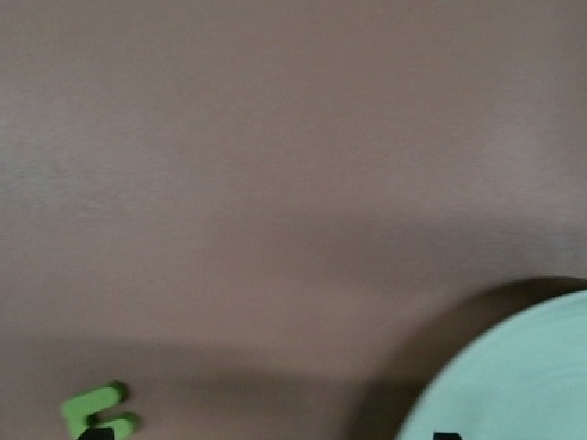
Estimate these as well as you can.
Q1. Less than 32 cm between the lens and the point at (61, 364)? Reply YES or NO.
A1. YES

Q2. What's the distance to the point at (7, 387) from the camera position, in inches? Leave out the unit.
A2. 8.8

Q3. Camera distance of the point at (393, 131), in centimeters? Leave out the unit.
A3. 22.9

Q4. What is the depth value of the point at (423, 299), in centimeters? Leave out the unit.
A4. 23.2

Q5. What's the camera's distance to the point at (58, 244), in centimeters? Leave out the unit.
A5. 22.4

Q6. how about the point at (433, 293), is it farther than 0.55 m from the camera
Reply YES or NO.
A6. NO

